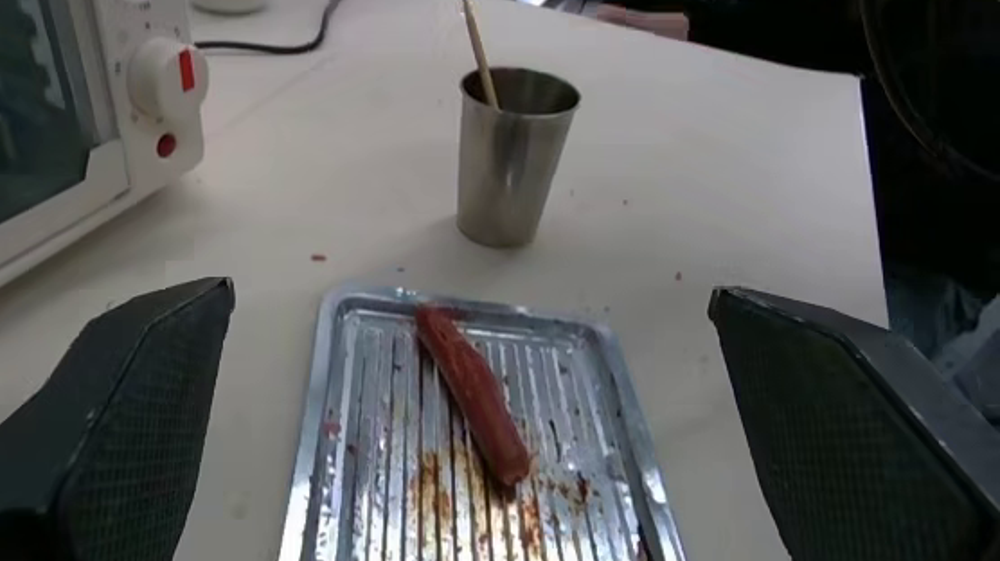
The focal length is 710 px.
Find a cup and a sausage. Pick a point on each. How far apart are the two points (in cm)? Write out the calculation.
Cup: at (509, 144), depth ≈ 34.6 cm
Sausage: at (466, 373), depth ≈ 29.1 cm
Difference across the image ≈ 10.6 cm
Depth difference = 34.6 - 29.1 = 5.5 cm
Straight-line distance = sqrt(difference across the image^2 + depth difference^2) = sqrt(10.6^2 + 5.5^2) = 11.9 cm
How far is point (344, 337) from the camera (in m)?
0.319
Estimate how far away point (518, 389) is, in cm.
30.7
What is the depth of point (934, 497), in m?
0.061
